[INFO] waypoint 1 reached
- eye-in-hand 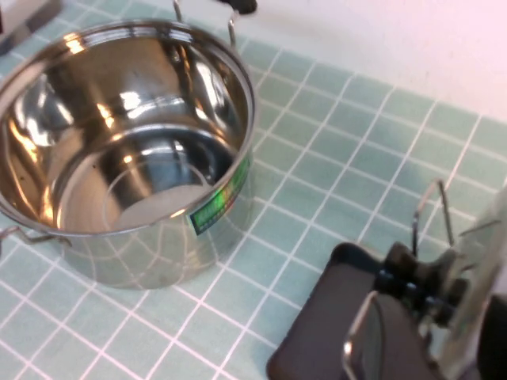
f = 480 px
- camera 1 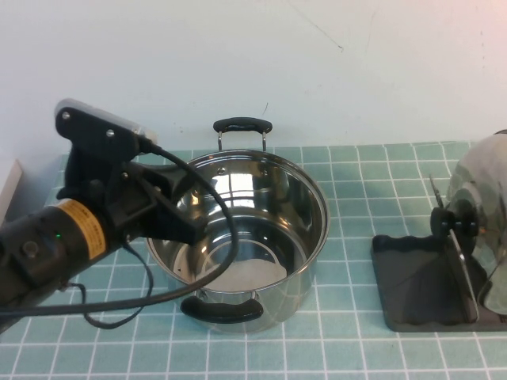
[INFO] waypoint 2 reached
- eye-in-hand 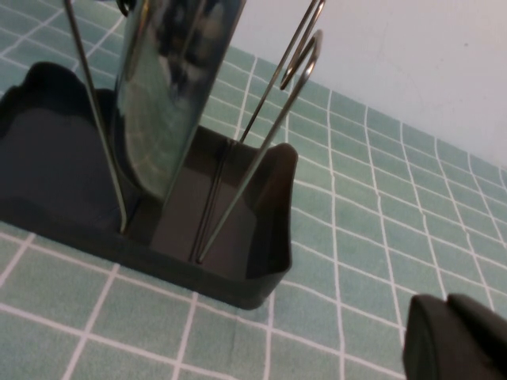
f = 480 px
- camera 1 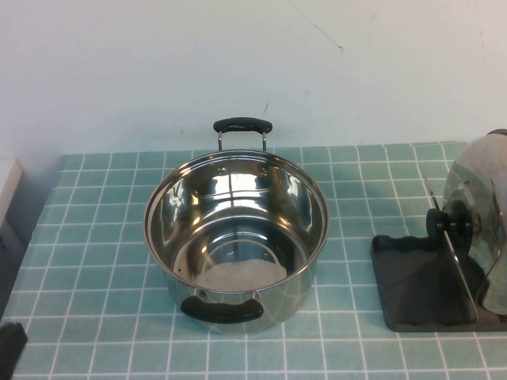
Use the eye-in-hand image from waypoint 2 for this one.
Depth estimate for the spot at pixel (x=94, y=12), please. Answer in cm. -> 48.7 centimetres
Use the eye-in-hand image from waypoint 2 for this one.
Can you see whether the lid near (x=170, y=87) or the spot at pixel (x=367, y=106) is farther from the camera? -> the spot at pixel (x=367, y=106)
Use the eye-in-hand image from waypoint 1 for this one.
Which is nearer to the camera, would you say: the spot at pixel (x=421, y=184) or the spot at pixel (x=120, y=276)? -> the spot at pixel (x=120, y=276)
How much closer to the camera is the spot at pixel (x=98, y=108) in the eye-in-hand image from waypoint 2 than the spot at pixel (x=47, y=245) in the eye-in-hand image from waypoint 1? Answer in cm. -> 24.0 centimetres
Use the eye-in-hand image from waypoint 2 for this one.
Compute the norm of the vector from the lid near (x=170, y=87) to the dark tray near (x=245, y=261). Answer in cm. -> 16.8 centimetres
